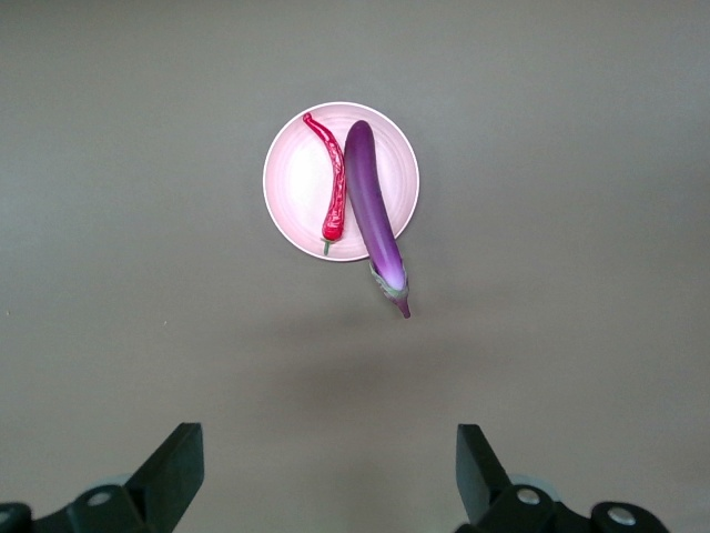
The camera depth at pixel <475, 273> is 57.8 centimeters.
Pixel <602, 393> appears at a camera distance of 59.8 centimeters.
Pixel <241, 506> lies at a distance from pixel <602, 393> of about 54.6 centimeters.
The image puts pixel <241, 506> at a depth of 63.1 centimeters.
As the crow flies, pixel <244, 203> to pixel <275, 396> is 27.2 centimeters.
The camera sees pixel <275, 396> at a depth of 60.7 centimeters.
Pixel <244, 203> lies at roughly 57.0 centimeters from the camera.
